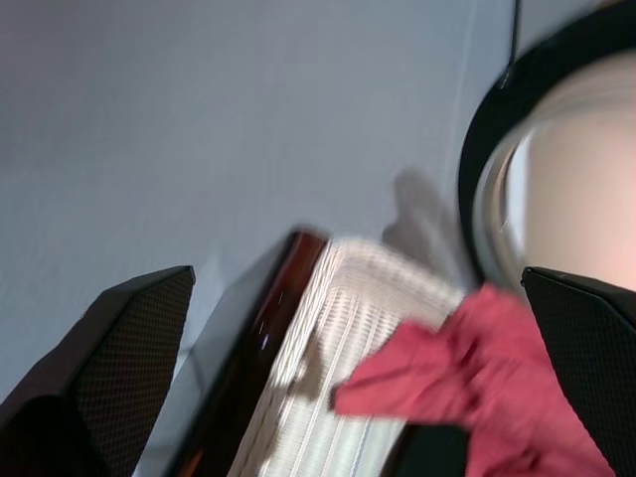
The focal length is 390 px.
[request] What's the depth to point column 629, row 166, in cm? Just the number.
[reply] 33.3
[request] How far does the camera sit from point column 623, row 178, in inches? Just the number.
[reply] 13.3
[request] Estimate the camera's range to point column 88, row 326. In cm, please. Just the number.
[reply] 7.7
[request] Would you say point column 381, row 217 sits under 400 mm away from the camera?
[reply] No
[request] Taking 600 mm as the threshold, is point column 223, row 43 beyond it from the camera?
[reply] Yes
